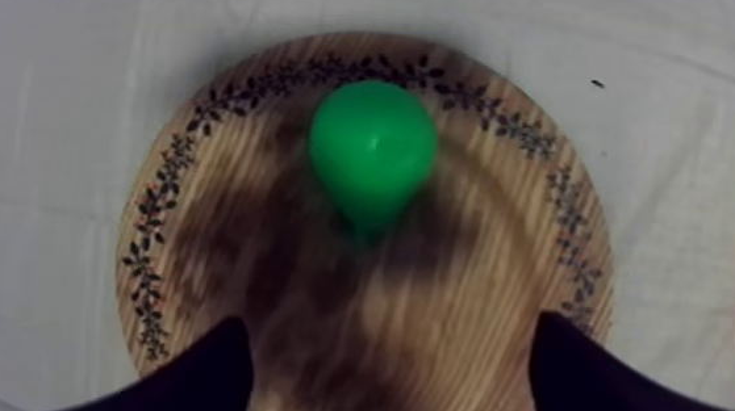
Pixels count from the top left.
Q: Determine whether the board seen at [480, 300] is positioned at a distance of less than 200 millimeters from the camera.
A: no
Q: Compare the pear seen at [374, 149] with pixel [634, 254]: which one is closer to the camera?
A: Between pixel [634, 254] and the pear seen at [374, 149], the nearer to the camera turns out to be the pear seen at [374, 149].
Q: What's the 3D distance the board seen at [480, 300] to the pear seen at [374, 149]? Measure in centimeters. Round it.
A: The distance separating the board seen at [480, 300] and the pear seen at [374, 149] is roughly 12 centimeters.
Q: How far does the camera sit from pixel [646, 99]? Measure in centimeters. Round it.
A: Measured from the camera, pixel [646, 99] is 28 centimeters away.
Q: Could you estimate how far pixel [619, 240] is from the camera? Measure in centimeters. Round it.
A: From the lens, pixel [619, 240] is about 29 centimeters away.
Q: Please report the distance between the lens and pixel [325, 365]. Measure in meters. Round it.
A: Pixel [325, 365] lies at roughly 0.30 meters from the camera.
